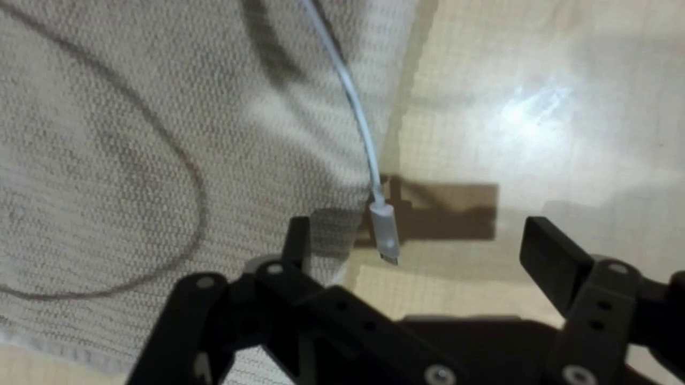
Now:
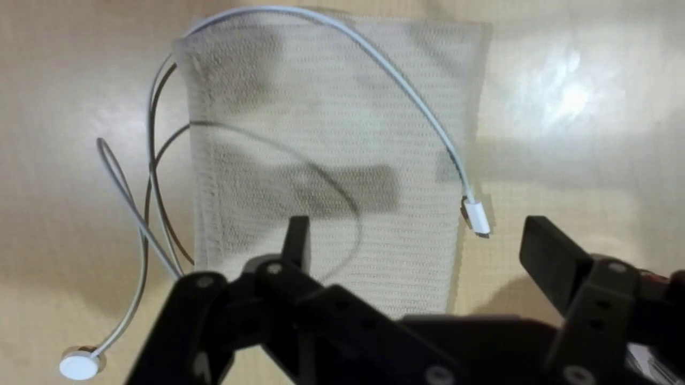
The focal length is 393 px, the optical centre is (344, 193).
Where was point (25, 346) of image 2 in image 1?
out of view
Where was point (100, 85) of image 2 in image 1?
out of view
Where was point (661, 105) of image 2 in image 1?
[671, 118]
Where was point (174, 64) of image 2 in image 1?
out of view
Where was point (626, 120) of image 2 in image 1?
[619, 130]
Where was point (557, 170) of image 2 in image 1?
[510, 184]
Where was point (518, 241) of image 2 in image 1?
[436, 276]
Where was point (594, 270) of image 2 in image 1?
on the gripper
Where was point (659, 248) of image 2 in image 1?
hidden
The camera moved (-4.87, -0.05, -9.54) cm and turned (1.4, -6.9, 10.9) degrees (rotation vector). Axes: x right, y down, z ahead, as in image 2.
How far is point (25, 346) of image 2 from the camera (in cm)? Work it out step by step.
Same point in image 1: out of view, so can't triangulate
Depth ≈ 33.2 cm
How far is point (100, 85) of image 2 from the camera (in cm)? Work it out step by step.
Same point in image 1: out of view, so can't triangulate
Depth ≈ 26.9 cm
